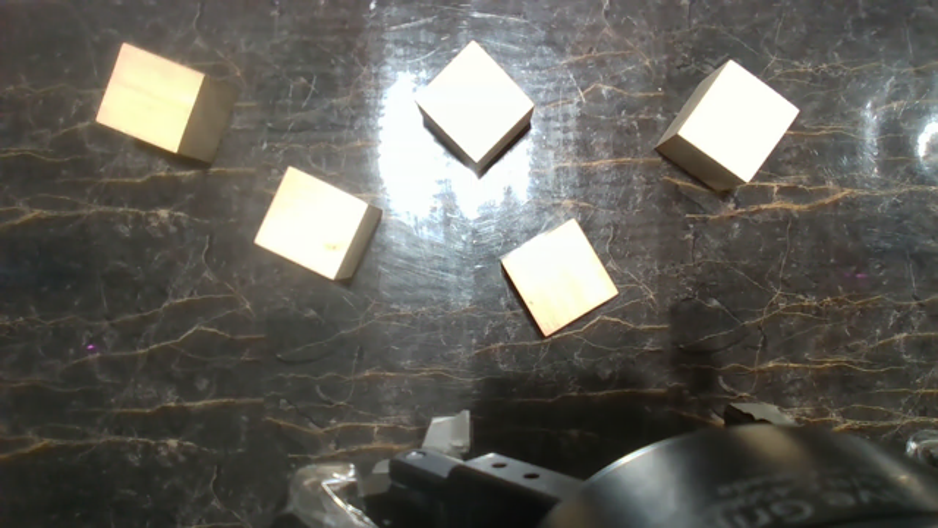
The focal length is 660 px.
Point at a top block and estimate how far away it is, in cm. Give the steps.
Position in the image: (477, 109)
Endpoints: (442, 140), (507, 75)
Apparent span = sqrt((507 - 442)^2 + (140 - 75)^2) = 92 px
Actual span: about 5.2 cm
Depth = focal length * actual span / apparent span = 660 * 5.2 / 92 = 37.3 cm
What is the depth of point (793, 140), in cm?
42.2
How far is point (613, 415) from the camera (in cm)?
42.7
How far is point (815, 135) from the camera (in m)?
0.422
